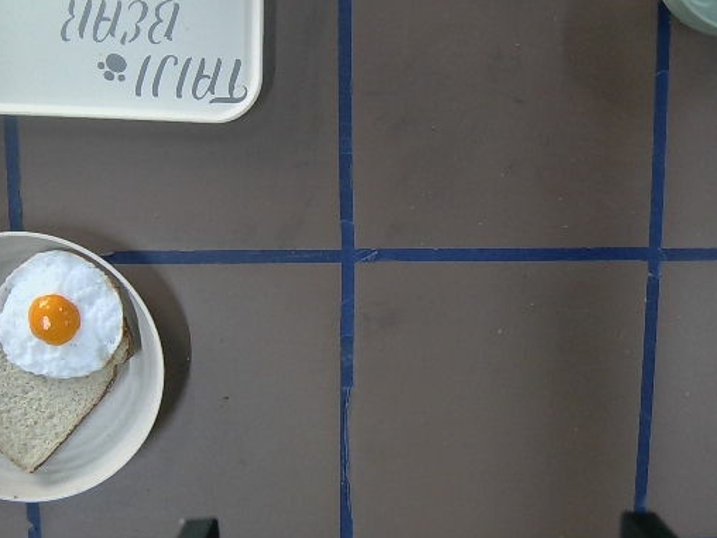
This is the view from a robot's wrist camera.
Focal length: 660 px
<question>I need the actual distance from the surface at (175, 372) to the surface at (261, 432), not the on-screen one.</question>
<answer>~81 mm</answer>
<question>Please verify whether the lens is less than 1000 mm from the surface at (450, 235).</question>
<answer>yes</answer>
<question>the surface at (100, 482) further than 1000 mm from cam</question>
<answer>no</answer>
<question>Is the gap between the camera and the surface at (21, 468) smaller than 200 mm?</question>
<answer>no</answer>
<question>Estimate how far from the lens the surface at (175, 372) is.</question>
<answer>~503 mm</answer>
